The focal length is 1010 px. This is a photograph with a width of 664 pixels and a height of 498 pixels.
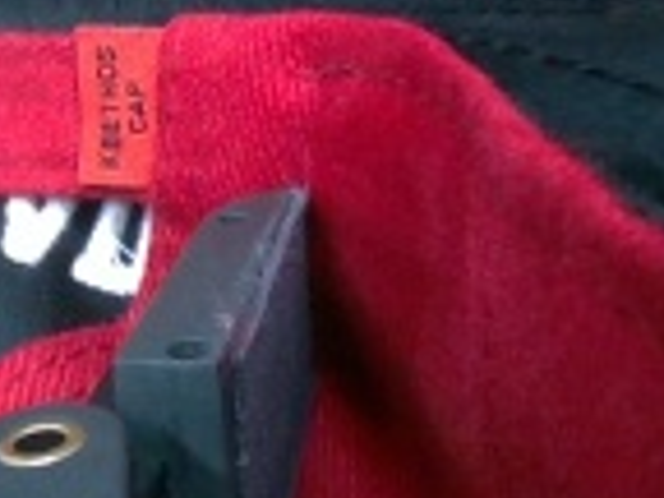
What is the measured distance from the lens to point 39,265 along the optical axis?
11.9cm

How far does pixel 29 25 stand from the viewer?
116 millimetres

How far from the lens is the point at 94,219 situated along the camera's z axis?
0.121 meters

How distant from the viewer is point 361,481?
0.096 metres

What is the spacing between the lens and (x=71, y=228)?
120 mm
